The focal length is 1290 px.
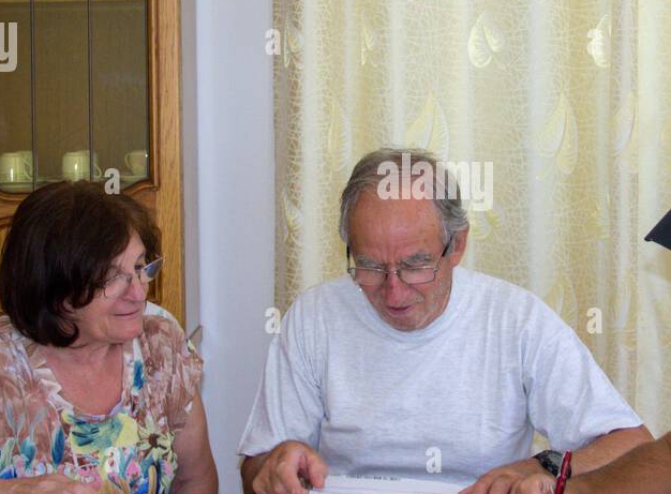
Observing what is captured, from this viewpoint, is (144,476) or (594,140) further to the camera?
(594,140)

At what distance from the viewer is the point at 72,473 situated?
2008 mm

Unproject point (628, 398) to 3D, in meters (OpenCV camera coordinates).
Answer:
(0.69, 0.36, 3.01)

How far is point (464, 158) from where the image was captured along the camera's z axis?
121 inches

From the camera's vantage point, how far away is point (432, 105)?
120 inches

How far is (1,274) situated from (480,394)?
0.81m

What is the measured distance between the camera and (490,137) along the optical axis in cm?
307

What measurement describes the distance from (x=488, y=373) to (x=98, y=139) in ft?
4.13

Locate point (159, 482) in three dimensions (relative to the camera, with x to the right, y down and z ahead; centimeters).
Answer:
(-28, 38, 209)

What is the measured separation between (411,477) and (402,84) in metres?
1.17

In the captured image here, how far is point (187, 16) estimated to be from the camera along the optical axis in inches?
122

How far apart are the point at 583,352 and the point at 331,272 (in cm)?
103

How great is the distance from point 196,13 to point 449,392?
140 cm

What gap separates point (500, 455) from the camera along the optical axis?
2.19 meters

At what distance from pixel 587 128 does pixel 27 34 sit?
4.36 ft

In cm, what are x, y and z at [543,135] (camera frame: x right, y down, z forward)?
(50, -27, 304)

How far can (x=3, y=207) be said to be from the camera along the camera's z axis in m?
2.99

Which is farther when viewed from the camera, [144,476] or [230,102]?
[230,102]

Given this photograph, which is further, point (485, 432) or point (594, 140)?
point (594, 140)

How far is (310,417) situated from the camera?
2260 millimetres

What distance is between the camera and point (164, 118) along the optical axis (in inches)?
117
